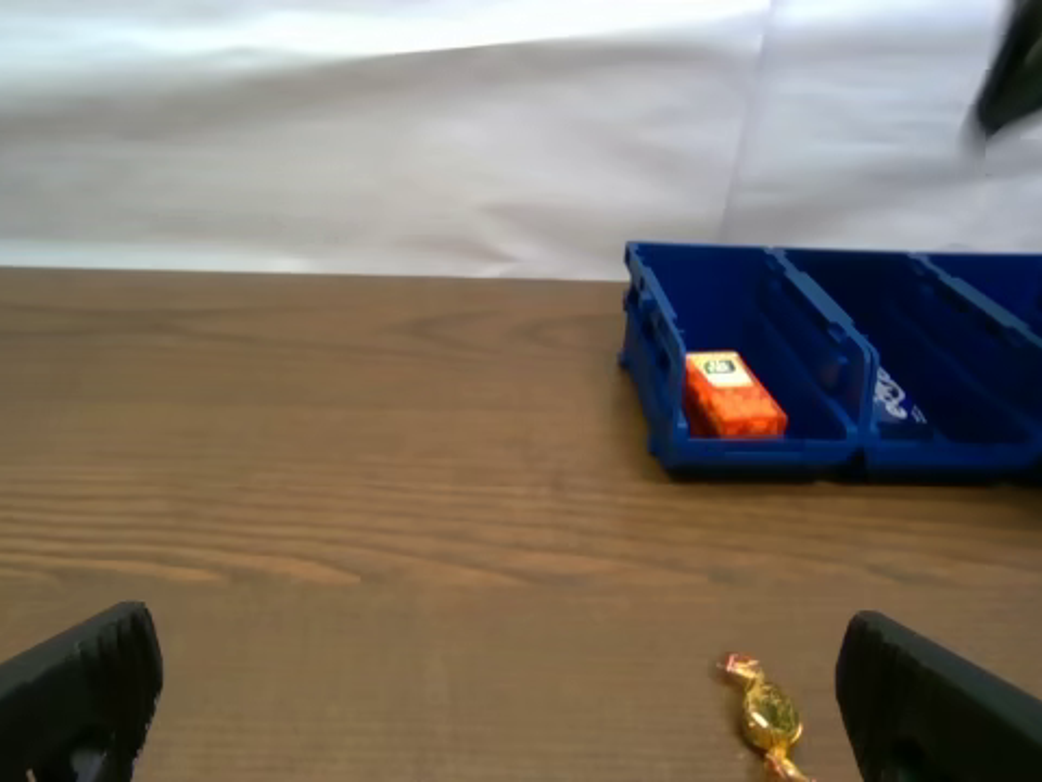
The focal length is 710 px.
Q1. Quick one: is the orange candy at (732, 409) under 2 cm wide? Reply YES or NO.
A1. NO

